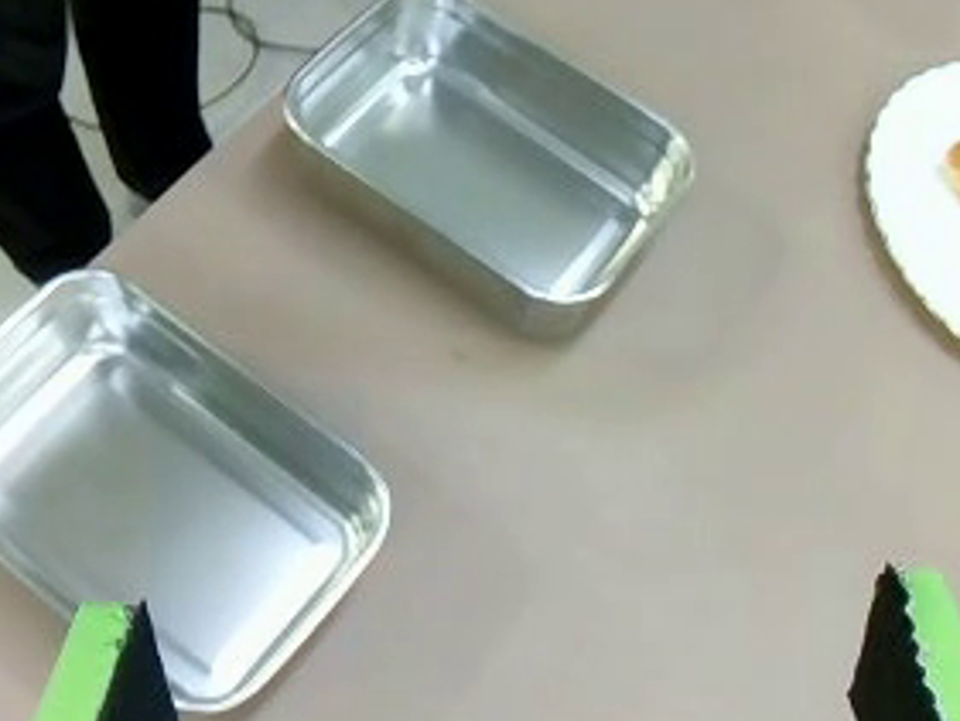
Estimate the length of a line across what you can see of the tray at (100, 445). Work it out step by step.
Physical size ≈ 12.8 cm
Opposite edges: (53, 602), (236, 367)
Size in the image = sqrt((236 - 53)^2 + (602 - 367)^2) = 298 px
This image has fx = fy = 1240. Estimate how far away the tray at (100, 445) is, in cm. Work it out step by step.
Depth = focal length * physical size / size in the image = 1240 * 12.8 / 298 = 53.3 cm
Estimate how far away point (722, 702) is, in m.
0.52
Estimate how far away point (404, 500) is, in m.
0.56
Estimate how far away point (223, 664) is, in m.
0.50
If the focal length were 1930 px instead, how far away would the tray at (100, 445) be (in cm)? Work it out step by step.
Depth = focal length * physical size / size in the image = 1930 * 12.8 / 298 = 82.9 cm
